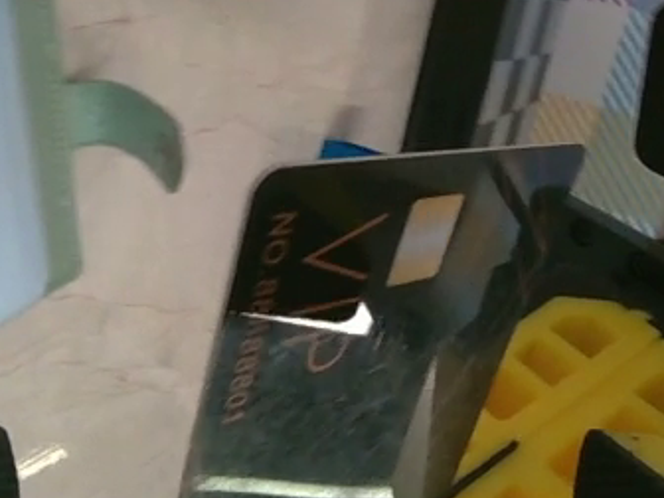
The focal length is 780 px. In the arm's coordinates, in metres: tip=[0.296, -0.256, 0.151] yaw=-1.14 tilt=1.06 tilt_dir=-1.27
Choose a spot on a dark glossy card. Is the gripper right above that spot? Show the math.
Dark glossy card: pixel (350, 394)
Where the gripper would land: (277, 463)
Offset right in the picture: about 0.009 m
Offset up in the picture: about 0.006 m
Picture right, in the arm's axes = (cos(yaw), sin(yaw)) = (cos(-1.14), sin(-1.14)) = (0.418, -0.909)
Picture up, in the arm's axes = (-sin(yaw), cos(yaw)) = (0.909, 0.418)
Move = offset right * picture right + offset up * picture up = 0.009 * (0.418, -0.909) + 0.006 * (0.909, 0.418) = (0.009, -0.006) m
Goal = tip + move = (0.296, -0.256) + (0.009, -0.006) = (0.305, -0.262) m
Distance to move = sqrt(0.009^2 + (-0.006)^2) = 0.011 m
Lined up (within 0.02 m)? 0.011 < 0.02, so yes
